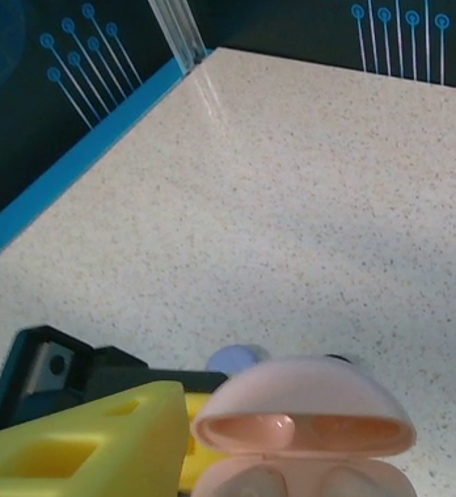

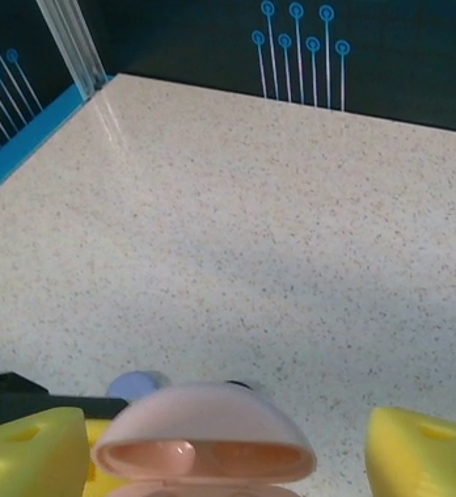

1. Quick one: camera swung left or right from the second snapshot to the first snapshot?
left
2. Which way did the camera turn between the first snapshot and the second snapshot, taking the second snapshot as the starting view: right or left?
left
